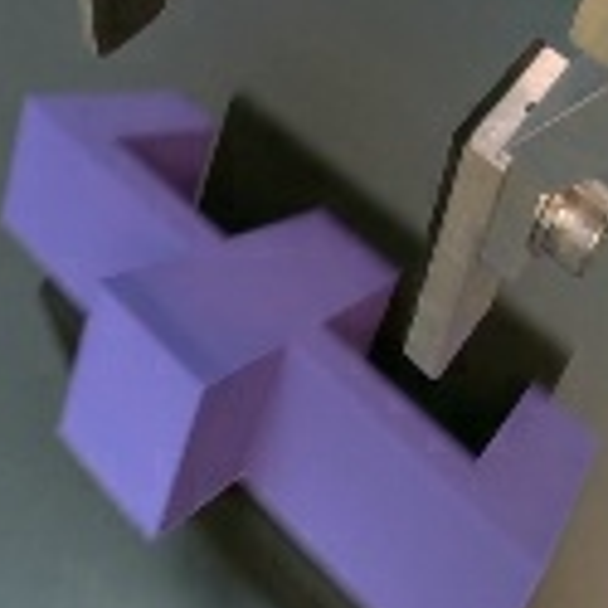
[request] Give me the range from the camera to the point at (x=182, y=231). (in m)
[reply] 0.189 m
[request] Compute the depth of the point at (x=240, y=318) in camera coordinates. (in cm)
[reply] 17.0 cm
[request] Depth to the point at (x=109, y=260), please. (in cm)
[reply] 19.7 cm
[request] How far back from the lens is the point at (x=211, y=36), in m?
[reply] 0.314 m
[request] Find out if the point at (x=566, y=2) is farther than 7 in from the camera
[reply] yes
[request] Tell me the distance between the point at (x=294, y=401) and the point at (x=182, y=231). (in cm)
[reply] 4.3 cm
